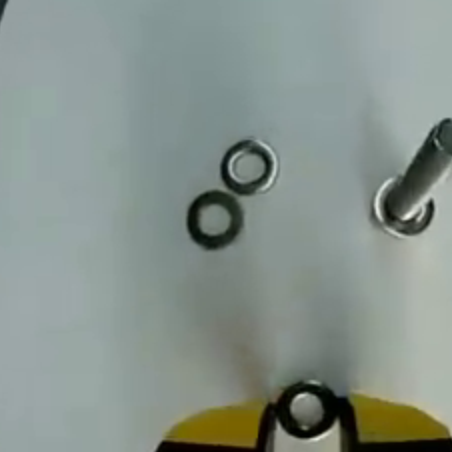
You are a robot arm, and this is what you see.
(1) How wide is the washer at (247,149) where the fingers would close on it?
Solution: 1.9 cm.
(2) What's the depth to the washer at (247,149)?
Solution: 14.4 cm.
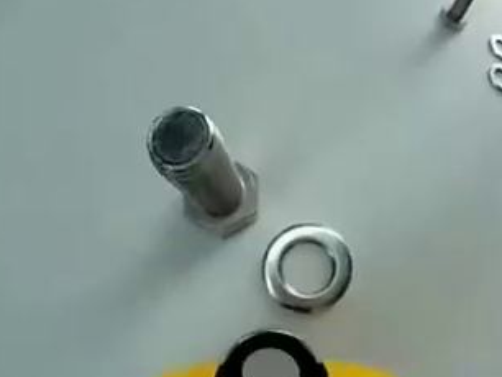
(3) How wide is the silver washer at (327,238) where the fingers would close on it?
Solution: 3.7 cm.
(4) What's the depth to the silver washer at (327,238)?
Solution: 14.4 cm.
